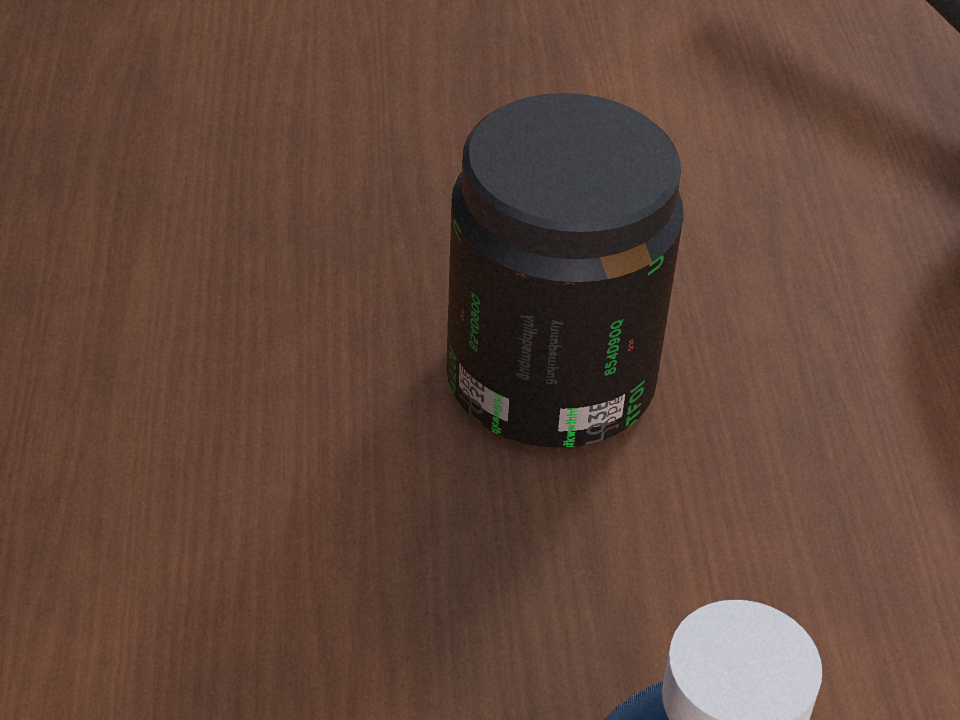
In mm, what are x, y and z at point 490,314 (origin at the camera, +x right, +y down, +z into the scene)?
(3, -15, 541)

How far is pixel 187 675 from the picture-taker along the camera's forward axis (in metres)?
0.51

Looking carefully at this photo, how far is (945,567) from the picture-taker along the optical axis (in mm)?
551

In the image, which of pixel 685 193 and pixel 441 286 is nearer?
pixel 441 286

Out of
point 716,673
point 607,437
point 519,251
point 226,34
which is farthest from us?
point 226,34

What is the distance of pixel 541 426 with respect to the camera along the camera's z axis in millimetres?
566

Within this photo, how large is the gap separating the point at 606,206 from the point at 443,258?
146 mm

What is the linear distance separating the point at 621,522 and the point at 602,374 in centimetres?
5.1

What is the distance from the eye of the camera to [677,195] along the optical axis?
0.55 m

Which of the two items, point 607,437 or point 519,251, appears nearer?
point 519,251

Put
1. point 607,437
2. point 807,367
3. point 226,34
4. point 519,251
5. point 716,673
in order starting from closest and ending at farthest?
point 716,673 < point 519,251 < point 607,437 < point 807,367 < point 226,34

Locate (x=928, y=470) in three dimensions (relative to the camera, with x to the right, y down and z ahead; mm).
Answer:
(156, 39, 580)

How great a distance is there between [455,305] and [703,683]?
256mm

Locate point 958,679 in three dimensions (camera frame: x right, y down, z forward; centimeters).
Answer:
(14.9, 10.0, 52.0)

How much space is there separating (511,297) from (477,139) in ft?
0.17

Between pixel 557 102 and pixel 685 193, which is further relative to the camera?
pixel 685 193

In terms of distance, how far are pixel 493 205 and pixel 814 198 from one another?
0.21 metres

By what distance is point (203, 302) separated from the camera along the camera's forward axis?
2.056 feet

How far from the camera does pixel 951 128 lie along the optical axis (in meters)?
0.72

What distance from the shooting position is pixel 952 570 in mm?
550

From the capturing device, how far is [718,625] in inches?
13.12

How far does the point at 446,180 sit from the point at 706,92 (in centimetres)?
13.1

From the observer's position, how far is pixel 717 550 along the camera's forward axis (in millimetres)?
552
